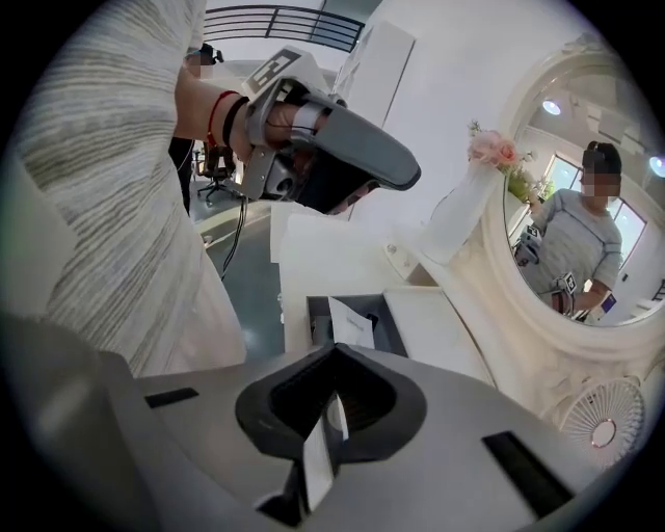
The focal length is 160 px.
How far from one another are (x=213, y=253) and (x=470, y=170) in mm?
1904

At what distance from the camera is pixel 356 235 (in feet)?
1.68

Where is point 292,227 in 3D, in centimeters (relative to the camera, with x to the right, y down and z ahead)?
(-13.4, -12.3, 46.2)

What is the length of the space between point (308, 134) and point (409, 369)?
0.546ft

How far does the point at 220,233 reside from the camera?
160.7 centimetres

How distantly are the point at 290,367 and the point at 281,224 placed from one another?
122.2 centimetres

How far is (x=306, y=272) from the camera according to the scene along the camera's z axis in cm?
33.6

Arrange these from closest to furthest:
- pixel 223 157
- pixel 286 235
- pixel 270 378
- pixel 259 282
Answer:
pixel 270 378 < pixel 286 235 < pixel 259 282 < pixel 223 157

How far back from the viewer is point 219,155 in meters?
1.62

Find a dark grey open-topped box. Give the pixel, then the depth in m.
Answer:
(315, 312), 0.240 m

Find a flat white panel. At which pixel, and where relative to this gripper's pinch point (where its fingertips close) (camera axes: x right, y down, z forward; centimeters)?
(433, 327), offset (15.4, 3.9, 9.8)

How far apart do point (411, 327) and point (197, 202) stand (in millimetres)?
3223

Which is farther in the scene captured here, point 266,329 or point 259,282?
point 259,282

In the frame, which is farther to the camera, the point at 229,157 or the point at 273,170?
the point at 229,157

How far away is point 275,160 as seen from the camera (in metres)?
0.12

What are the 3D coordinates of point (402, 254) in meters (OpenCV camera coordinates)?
(0.181, -0.036, 0.406)

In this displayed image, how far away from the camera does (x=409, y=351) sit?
17.6 cm

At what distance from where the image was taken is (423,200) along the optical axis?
20.34 inches

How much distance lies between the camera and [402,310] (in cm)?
21.8

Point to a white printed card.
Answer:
[350,324]
